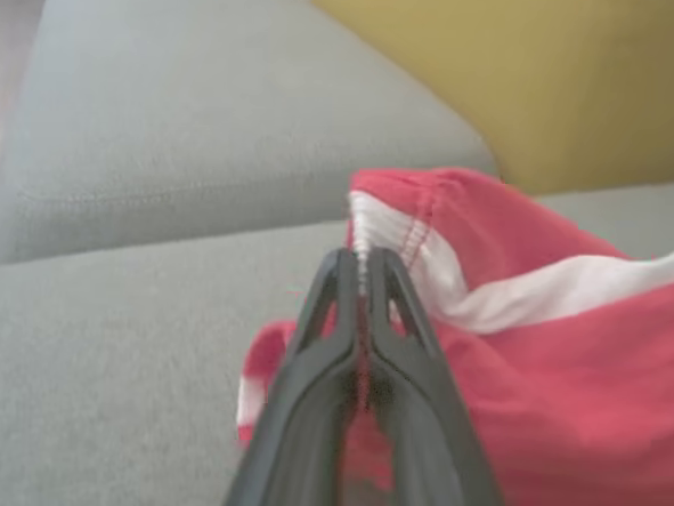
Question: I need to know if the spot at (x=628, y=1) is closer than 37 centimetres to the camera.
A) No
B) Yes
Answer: A

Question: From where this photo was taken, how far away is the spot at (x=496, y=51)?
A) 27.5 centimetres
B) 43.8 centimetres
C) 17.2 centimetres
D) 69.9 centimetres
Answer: D

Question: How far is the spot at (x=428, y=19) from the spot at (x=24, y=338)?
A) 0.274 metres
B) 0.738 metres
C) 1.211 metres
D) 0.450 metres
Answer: B

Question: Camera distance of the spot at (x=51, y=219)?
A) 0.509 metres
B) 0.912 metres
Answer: A

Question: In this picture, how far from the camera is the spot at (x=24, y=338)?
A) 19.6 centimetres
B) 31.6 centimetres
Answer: B

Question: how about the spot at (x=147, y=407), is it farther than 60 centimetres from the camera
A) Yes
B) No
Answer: B

